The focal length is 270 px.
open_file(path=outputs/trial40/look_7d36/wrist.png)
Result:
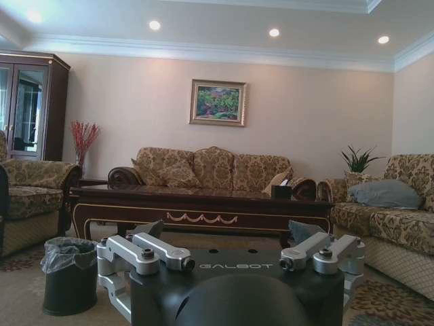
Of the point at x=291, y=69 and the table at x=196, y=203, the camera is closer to the table at x=196, y=203.
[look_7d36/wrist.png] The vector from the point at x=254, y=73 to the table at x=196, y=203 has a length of 2.8m.
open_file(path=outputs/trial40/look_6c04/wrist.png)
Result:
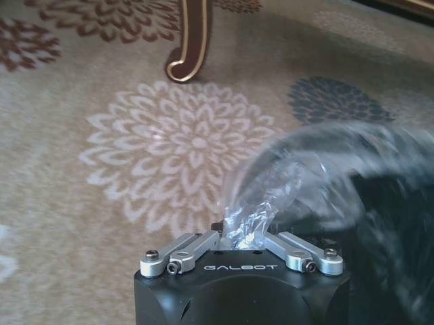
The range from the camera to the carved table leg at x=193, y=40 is 0.6m.
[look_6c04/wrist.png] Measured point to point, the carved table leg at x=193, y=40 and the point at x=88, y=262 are 0.5m apart.
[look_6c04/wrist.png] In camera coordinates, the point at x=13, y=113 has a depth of 0.5m.
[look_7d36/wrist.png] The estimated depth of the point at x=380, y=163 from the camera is 3.8m.
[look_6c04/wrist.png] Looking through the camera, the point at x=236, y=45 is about 0.9m away.
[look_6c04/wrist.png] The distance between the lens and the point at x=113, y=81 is 0.6m.
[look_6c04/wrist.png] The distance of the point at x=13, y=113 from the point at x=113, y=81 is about 0.2m.
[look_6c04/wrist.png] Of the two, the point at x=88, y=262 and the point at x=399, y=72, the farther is the point at x=399, y=72.
